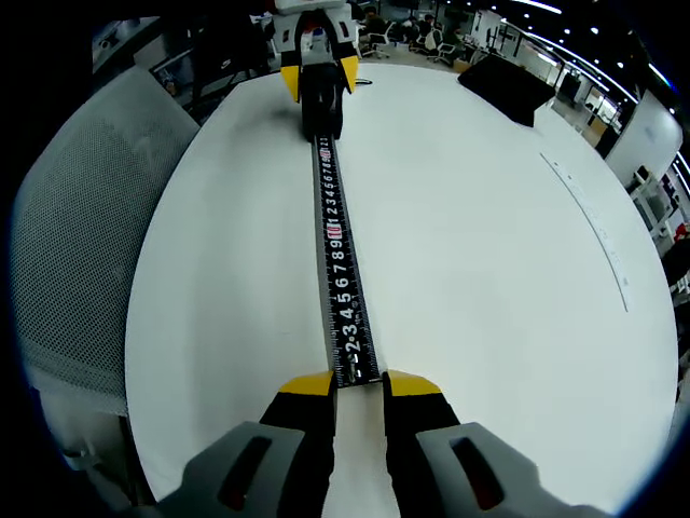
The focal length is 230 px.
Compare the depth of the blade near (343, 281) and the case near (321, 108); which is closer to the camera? blade
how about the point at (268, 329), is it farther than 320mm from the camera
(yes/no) no
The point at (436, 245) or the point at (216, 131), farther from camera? point at (216, 131)
